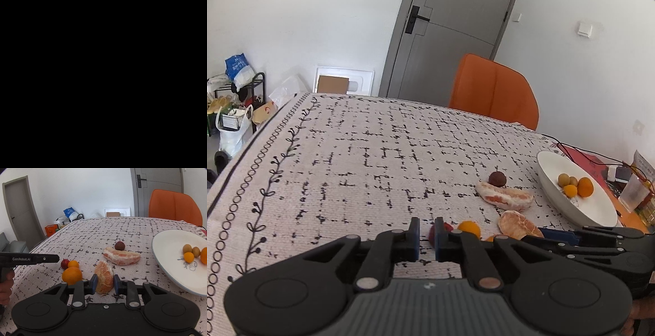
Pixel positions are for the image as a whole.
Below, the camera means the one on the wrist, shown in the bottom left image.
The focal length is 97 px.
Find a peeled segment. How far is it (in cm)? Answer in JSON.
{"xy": [104, 277], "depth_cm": 13.1}
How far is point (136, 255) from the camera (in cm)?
19.4
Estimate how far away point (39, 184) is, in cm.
150.2
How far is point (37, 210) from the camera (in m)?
1.966
